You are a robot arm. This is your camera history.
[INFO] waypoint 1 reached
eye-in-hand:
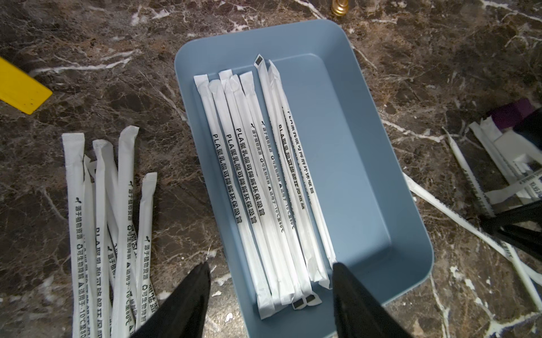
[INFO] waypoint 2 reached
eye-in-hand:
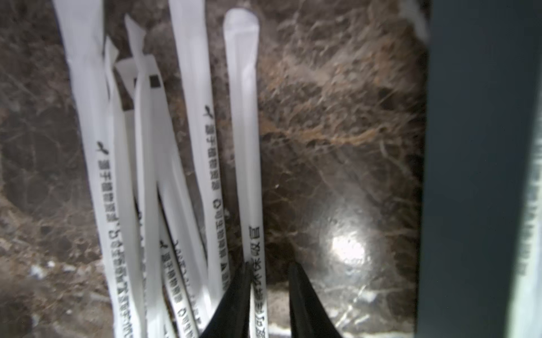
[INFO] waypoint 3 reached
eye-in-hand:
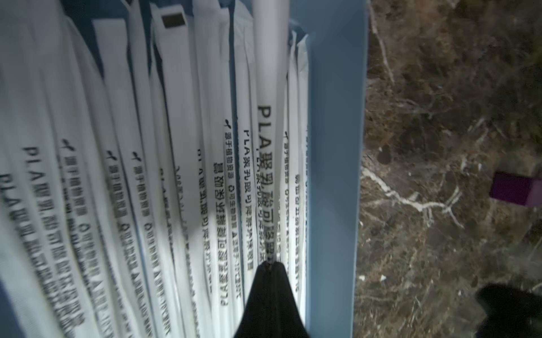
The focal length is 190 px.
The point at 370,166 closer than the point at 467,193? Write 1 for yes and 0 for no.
1
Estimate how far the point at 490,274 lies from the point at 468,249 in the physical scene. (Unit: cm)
About 7.7 cm, straight-line.
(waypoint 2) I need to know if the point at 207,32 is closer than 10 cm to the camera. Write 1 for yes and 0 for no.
1
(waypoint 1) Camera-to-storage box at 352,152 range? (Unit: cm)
23.1 cm from the camera.
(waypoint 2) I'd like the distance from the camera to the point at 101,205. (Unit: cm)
It's 8.1 cm away.
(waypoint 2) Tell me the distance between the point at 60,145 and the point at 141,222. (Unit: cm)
It comes to 5.4 cm.
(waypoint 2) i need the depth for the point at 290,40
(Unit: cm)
Maybe 7.6 cm.
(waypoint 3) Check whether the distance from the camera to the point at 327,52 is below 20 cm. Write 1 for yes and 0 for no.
1
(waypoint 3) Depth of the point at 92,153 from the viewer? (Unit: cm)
That's 9.4 cm.
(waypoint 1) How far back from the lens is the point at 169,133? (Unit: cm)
Estimated at 20.2 cm.
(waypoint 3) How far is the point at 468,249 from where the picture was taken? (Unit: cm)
It's about 23.3 cm away.
